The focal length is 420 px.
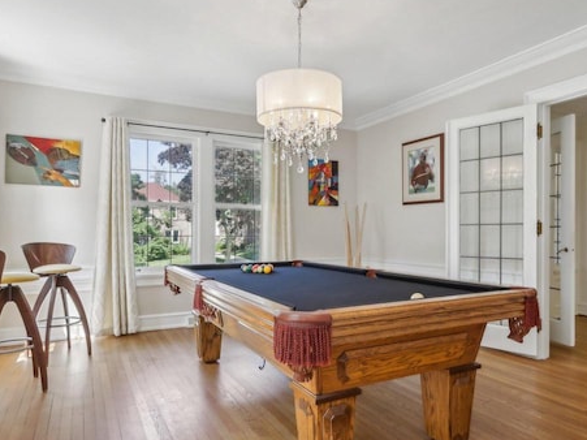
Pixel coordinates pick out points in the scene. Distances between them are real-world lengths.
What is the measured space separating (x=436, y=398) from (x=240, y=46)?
116 inches

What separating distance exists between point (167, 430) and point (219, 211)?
3.09 m

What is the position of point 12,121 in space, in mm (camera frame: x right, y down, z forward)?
(-2681, -931, 4090)

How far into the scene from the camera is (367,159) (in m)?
5.68

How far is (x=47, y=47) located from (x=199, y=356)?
9.35 ft

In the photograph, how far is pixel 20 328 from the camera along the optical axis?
4.02m

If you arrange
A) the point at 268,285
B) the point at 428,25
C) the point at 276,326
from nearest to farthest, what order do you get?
the point at 276,326 < the point at 268,285 < the point at 428,25

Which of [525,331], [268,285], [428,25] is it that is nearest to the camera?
[525,331]

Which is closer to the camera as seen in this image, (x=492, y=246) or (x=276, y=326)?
(x=276, y=326)

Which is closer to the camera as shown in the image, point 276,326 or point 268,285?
point 276,326

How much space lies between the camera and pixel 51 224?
4179mm

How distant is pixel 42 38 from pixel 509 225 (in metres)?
4.23

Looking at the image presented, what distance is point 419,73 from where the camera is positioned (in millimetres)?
4104

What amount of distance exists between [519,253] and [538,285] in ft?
1.06

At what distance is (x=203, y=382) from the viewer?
2.93 meters

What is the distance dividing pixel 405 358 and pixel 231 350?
7.27 feet

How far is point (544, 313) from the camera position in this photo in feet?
11.6

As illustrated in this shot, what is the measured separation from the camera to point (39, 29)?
3263 mm

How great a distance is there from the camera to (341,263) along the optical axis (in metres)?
5.72

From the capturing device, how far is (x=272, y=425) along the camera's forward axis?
2277 mm

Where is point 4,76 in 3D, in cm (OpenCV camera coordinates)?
(-273, -135, 407)

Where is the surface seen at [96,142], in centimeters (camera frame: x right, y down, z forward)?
(-203, -80, 441)

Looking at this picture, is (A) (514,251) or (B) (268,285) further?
(A) (514,251)
